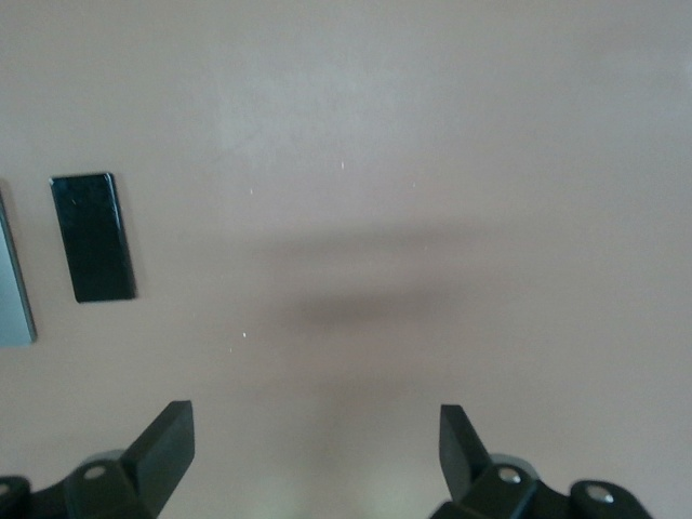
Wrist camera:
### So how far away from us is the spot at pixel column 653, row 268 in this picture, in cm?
54.1 cm

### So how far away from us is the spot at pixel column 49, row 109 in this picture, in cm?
48.0 cm

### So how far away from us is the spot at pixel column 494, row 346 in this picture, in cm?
56.1 cm

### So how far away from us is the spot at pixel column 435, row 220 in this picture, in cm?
52.0 cm

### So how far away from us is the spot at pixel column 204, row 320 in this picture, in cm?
54.3 cm

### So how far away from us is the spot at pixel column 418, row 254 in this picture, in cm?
53.0 cm

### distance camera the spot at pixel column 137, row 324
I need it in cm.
54.2 cm

